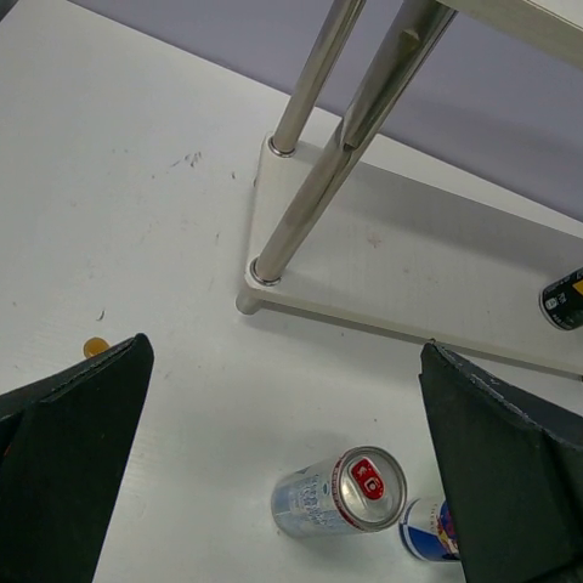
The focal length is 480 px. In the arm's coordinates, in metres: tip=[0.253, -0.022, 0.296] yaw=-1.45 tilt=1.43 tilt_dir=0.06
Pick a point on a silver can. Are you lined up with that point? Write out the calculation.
Silver can: at (355, 492)
Going straight down, the gripper lands at: (162, 484)
Error right in the picture ≈ 0.105 m
Error up in the picture ≈ -0.016 m
Picture right, in the arm's axes = (cos(yaw), sin(yaw)) = (cos(-1.45), sin(-1.45)) = (0.121, -0.993)
Picture up, in the arm's axes = (-sin(yaw), cos(yaw)) = (0.993, 0.121)
Move = error right × picture right + error up × picture up = 0.105 × (0.121, -0.993) + (-0.016) × (0.993, 0.121) = (-0.003, -0.106) m
Target = tip + move = (0.253, -0.022) + (-0.003, -0.106) = (0.250, -0.128) m
Distance to move = √((-0.003)² + (-0.106)²) = 0.106 m
Lined up (within 0.02 m)? 0.106 ≥ 0.02, so no
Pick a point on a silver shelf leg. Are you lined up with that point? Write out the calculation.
Silver shelf leg: at (419, 24)
Going straight down, the gripper lands at: (162, 484)
Error right in the picture ≈ 0.050 m
Error up in the picture ≈ 0.159 m
Picture right, in the arm's axes = (cos(yaw), sin(yaw)) = (cos(-1.45), sin(-1.45)) = (0.121, -0.993)
Picture up, in the arm's axes = (-sin(yaw), cos(yaw)) = (0.993, 0.121)
Move = error right × picture right + error up × picture up = 0.050 × (0.121, -0.993) + 0.159 × (0.993, 0.121) = (0.164, -0.030) m
Target = tip + move = (0.253, -0.022) + (0.164, -0.030) = (0.417, -0.052) m
Distance to move = √(0.164² + (-0.030)²) = 0.167 m
Lined up (within 0.02 m)? 0.167 ≥ 0.02, so no
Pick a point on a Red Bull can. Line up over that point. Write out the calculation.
Red Bull can: at (428, 531)
Going straight down, the gripper lands at: (162, 484)
Error right in the picture ≈ 0.216 m
Error up in the picture ≈ -0.029 m
Picture right, in the arm's axes = (cos(yaw), sin(yaw)) = (cos(-1.45), sin(-1.45)) = (0.121, -0.993)
Picture up, in the arm's axes = (-sin(yaw), cos(yaw)) = (0.993, 0.121)
Move = error right × picture right + error up × picture up = 0.216 × (0.121, -0.993) + (-0.029) × (0.993, 0.121) = (-0.003, -0.218) m
Target = tip + move = (0.253, -0.022) + (-0.003, -0.218) = (0.250, -0.240) m
Distance to move = √((-0.003)² + (-0.218)²) = 0.218 m
Lined up to begin with (within 0.02 m)? 0.218 ≥ 0.02, so no
